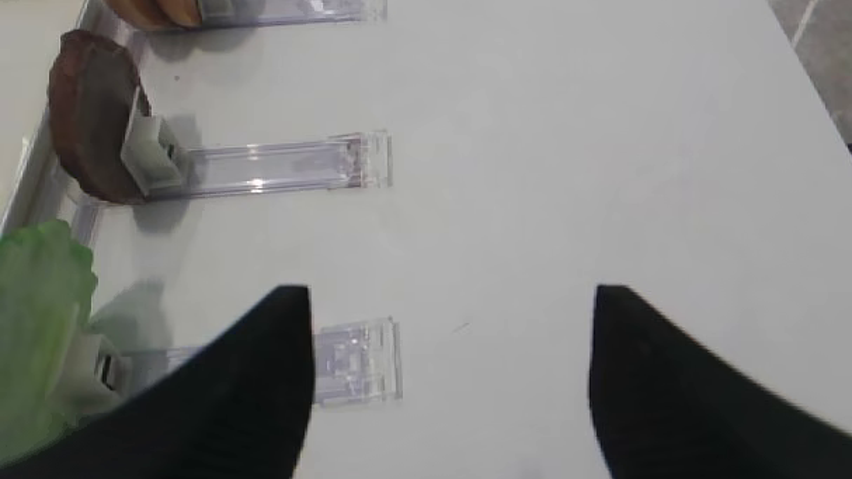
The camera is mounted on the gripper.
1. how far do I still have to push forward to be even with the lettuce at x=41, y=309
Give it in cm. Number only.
14.3
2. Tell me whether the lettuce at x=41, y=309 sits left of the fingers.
Yes
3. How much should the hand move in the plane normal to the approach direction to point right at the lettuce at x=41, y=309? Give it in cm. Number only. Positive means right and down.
-16.8, 8.3
